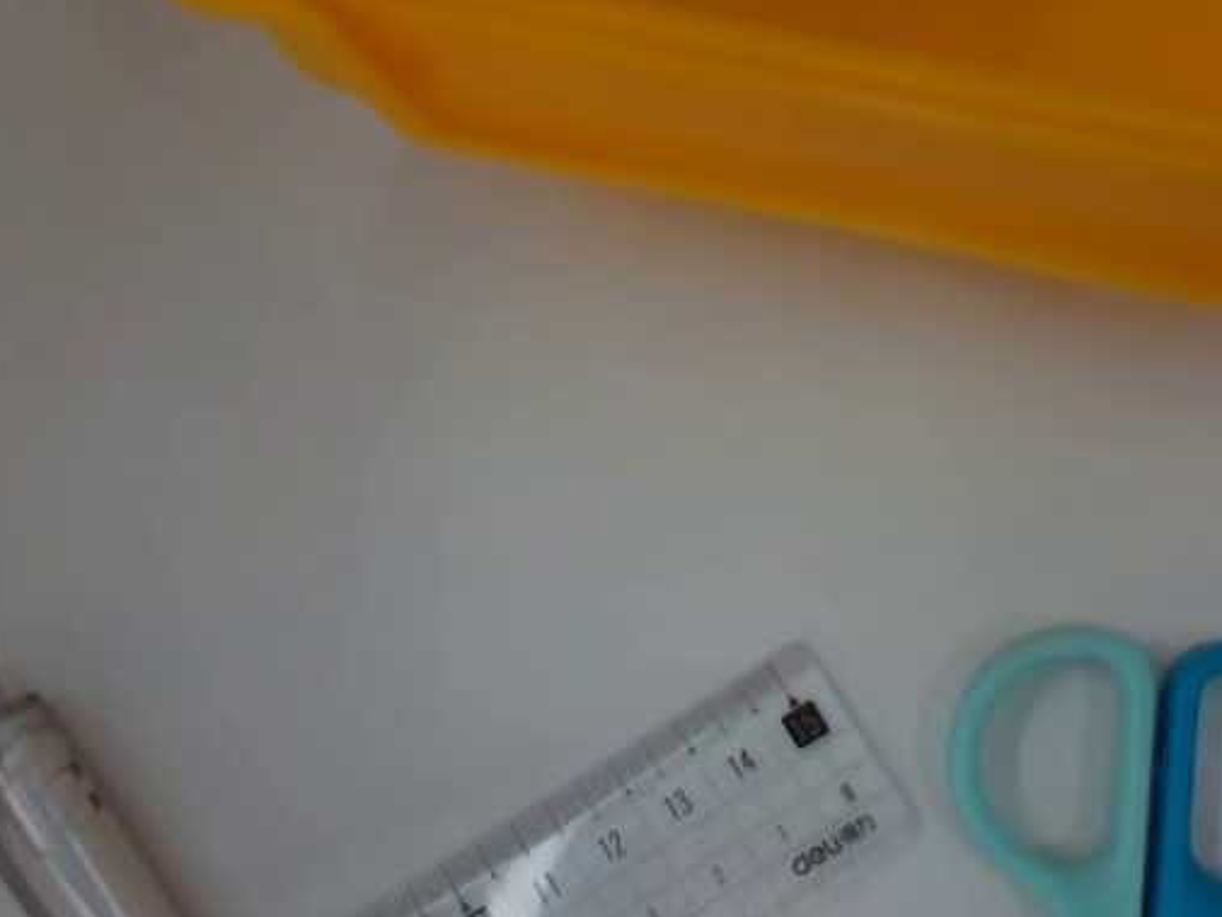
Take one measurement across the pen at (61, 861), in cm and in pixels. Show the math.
Actual size ≈ 1.6 cm
Edge pixels: (15, 892), (119, 825)
Size in the image = sqrt((119 - 15)^2 + (892 - 825)^2) = 124 px
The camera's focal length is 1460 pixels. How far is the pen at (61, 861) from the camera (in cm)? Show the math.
Distance from the camera = focal length * actual size / size in the image = 1460 * 1.6 / 124 = 18.8 cm
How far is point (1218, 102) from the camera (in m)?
0.205
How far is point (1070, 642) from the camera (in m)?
0.196
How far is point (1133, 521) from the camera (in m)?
0.201
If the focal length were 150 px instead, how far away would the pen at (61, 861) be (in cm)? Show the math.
Distance from the camera = focal length * actual size / size in the image = 150 * 1.6 / 124 = 1.9 cm
